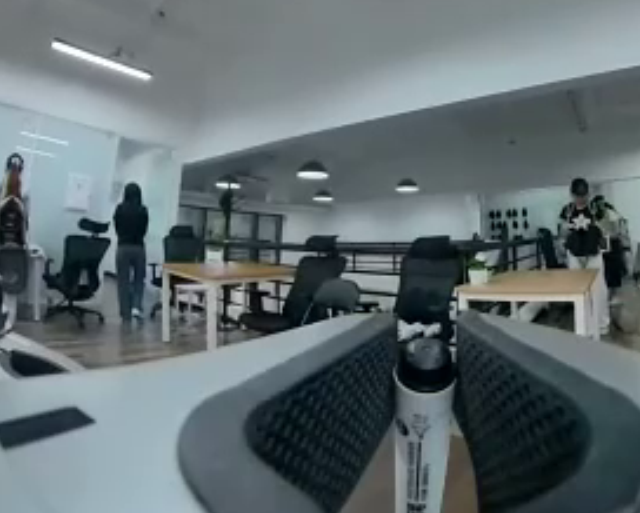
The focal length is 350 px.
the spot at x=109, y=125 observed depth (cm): 490.9
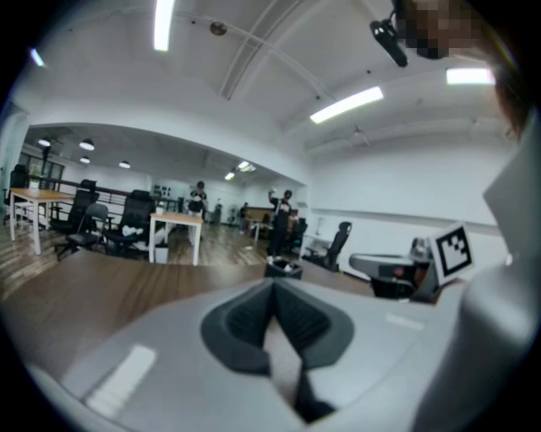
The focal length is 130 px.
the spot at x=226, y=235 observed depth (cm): 460.8
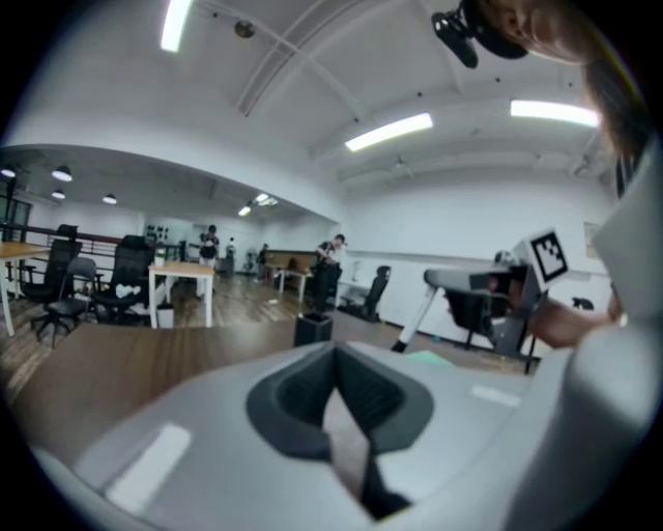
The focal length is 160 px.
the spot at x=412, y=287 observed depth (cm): 274.0
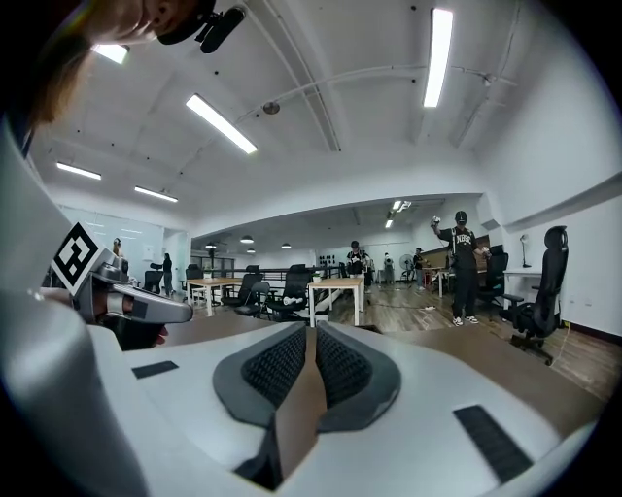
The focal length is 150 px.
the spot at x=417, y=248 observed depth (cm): 458.1
